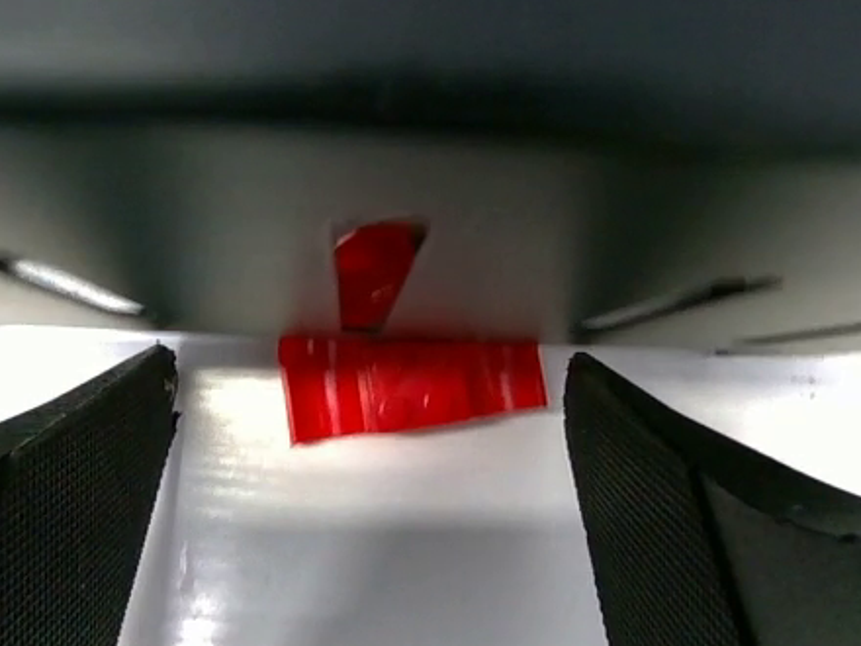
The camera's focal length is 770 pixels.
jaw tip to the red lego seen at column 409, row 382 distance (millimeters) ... 13
